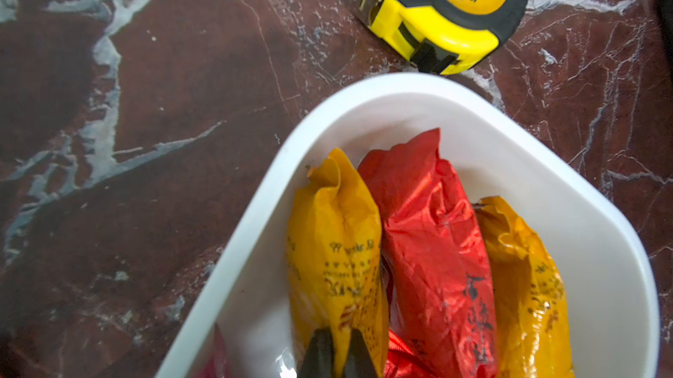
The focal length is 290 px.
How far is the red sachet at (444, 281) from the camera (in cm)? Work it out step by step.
Physical span ≈ 3.5 cm
Edge pixels: (393, 292), (490, 272)
Span in the image = √((490 − 393)² + (292 − 272)²) = 99 px
Depth = focal length × physical span / span in the image = 290 × 3.5 / 99 = 10.3 cm
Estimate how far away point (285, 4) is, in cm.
14.2
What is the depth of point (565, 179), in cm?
10.2
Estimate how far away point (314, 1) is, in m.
0.146
